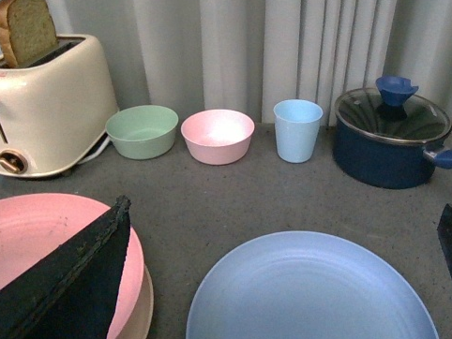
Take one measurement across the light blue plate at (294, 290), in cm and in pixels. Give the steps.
Actual size ≈ 21.2 cm
Edge pixels: (197, 291), (414, 291)
Size in pixels = 414 − 197 = 217 px
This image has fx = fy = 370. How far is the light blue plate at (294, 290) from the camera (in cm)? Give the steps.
Distance = focal length × actual size / size in pixels = 370 × 21.2 / 217 = 36.1 cm
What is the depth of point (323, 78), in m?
0.638
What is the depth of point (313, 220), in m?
0.486
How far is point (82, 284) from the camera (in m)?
0.076
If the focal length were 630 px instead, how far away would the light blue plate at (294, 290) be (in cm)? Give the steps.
Distance = focal length × actual size / size in pixels = 630 × 21.2 / 217 = 61.5 cm
